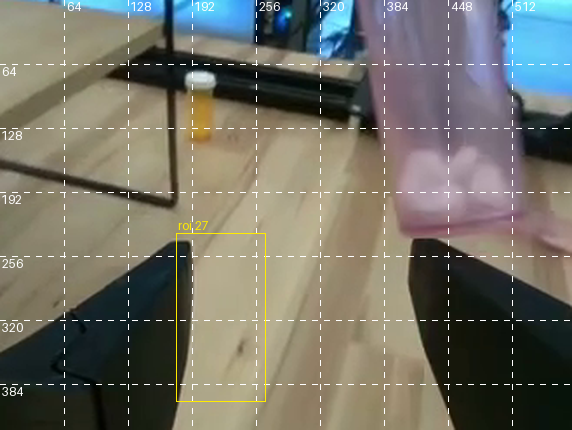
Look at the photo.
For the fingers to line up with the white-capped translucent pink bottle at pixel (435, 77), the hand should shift 2.0 cm to the right.
